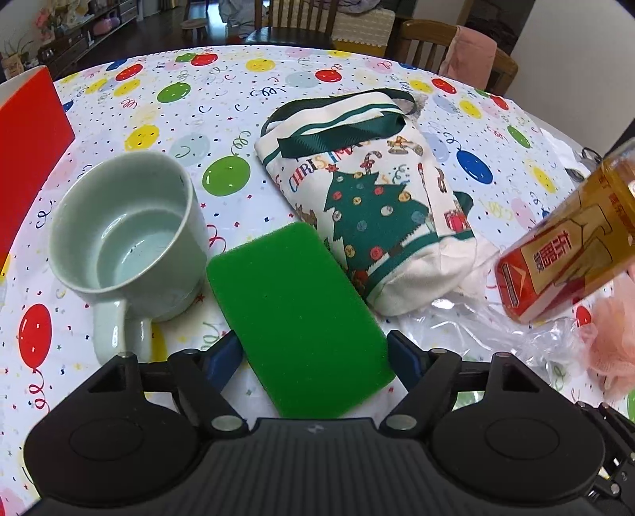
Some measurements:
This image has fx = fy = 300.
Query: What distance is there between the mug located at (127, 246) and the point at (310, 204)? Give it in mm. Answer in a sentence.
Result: The distance separating the mug located at (127, 246) and the point at (310, 204) is roughly 131 millimetres.
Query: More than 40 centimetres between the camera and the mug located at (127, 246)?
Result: no
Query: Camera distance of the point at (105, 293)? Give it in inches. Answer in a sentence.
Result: The point at (105, 293) appears at a camera distance of 4.0 inches.
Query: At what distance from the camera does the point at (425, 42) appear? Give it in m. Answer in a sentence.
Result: From the lens, the point at (425, 42) is about 0.677 metres away.
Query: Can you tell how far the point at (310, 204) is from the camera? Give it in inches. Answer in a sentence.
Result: In this image, the depth of the point at (310, 204) is roughly 7.5 inches.
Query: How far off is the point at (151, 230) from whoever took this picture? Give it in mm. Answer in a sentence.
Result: The point at (151, 230) lies at roughly 181 millimetres from the camera.
